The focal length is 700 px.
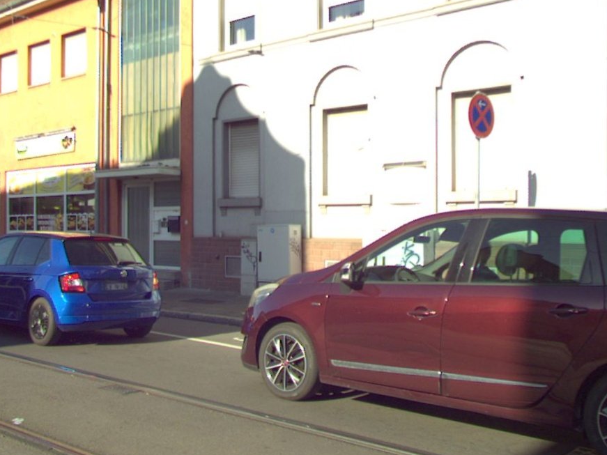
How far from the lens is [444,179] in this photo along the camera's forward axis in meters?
11.9

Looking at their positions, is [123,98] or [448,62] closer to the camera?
[448,62]

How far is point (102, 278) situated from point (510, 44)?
7.20 m

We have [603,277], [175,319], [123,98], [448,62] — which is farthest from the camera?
[123,98]

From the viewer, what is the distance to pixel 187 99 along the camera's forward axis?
15.3 meters

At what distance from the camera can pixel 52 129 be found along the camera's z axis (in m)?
18.4

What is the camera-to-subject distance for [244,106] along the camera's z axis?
14450mm

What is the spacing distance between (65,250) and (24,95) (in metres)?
12.7

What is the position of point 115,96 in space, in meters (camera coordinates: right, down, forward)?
(-4.67, -3.16, 16.80)

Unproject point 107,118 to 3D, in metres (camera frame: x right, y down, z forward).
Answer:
(-4.91, -2.63, 16.92)

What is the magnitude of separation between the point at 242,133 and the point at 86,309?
7364 mm

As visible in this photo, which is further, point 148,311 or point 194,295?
point 194,295

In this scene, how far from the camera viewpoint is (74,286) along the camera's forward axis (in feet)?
26.7

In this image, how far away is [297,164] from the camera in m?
13.5

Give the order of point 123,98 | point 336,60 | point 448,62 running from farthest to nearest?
point 123,98 → point 336,60 → point 448,62

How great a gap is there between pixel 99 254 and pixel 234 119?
270 inches

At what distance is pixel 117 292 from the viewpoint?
8.56 metres

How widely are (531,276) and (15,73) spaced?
18.5 m

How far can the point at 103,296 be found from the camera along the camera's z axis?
8389 mm

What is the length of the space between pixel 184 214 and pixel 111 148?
3026mm

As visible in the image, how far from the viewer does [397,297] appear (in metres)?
5.26

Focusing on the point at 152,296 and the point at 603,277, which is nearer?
the point at 603,277

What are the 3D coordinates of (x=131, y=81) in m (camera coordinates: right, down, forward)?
(-4.22, -3.46, 16.62)
